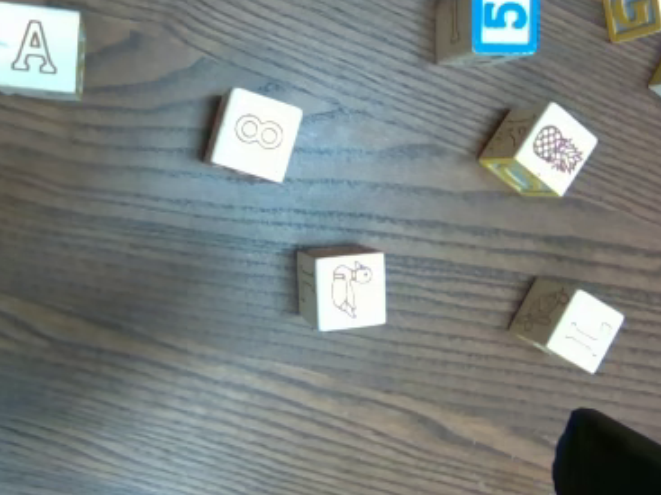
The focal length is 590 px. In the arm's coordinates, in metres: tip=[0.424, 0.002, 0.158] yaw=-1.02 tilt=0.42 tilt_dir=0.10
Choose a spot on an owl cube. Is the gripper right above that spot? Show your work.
Owl cube: at (539, 150)
Going straight down, the gripper lands at: (172, 282)
Gap right in the image ~ 0.154 m
Gap up in the image ~ 0.059 m
Image right, in the arm's axes = (cos(yaw), sin(yaw)) = (cos(-1.02), sin(-1.02)) = (0.523, -0.852)
Image up, in the arm's axes = (-sin(yaw), cos(yaw)) = (0.852, 0.523)
Move = gap right * image right + gap up * image up = 0.154 * (0.523, -0.852) + 0.059 * (0.852, 0.523) = (0.131, -0.100) m
New position = tip + move = (0.424, 0.002) + (0.131, -0.100) = (0.555, -0.098) m
Length of the move = sqrt(0.131**2 + (-0.100)**2) = 0.165 m
Lined up (within 0.02 m)? 0.165 >= 0.02, so no
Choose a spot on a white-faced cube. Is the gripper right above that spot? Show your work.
White-faced cube: at (38, 33)
Going straight down, the gripper lands at: (172, 282)
Gap right in the image ~ -0.050 m
Gap up in the image ~ 0.096 m
Image right, in the arm's axes = (cos(yaw), sin(yaw)) = (cos(-1.02), sin(-1.02)) = (0.523, -0.852)
Image up, in the arm's axes = (-sin(yaw), cos(yaw)) = (0.852, 0.523)
Move = gap right * image right + gap up * image up = -0.050 * (0.523, -0.852) + 0.096 * (0.852, 0.523) = (0.056, 0.093) m
New position = tip + move = (0.424, 0.002) + (0.056, 0.093) = (0.480, 0.095) m
Length of the move = sqrt(0.056**2 + 0.093**2) = 0.109 m
Lined up (within 0.02 m)? 0.109 >= 0.02, so no
